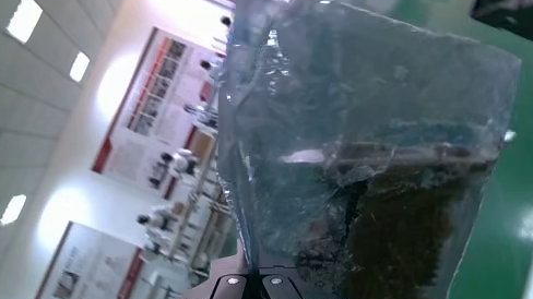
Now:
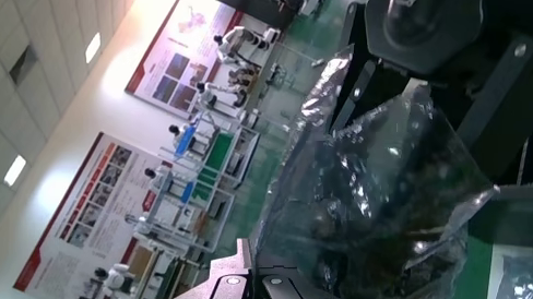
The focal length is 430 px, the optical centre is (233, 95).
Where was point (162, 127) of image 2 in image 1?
[214, 19]
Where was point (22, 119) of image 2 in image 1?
[79, 17]
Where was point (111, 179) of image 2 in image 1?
[169, 72]
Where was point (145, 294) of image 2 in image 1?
[208, 174]
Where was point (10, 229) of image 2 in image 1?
[82, 120]
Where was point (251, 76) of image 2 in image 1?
out of view
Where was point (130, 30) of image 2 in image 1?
out of view
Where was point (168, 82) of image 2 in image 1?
out of view
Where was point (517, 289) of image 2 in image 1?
out of view
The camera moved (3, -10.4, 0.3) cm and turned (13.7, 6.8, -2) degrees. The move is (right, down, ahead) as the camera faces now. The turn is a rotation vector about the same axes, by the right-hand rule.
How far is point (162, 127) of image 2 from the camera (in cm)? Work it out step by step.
Same point in image 1: (214, 19)
Lens distortion: small
Without the rotation = (214, 19) rotated by (-13.7, -6.8, 2) degrees = (164, 121)
Disparity in y = 121 − 127 = -6 px, too small to triangulate
Depth ≈ 827.6 cm
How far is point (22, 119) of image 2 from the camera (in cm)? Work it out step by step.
Same point in image 1: (79, 17)
Lens distortion: small
Without the rotation = (79, 17) rotated by (-13.7, -6.8, 2) degrees = (23, 113)
Disparity in y = 113 − 119 = -6 px, too small to triangulate
Depth ≈ 674.4 cm
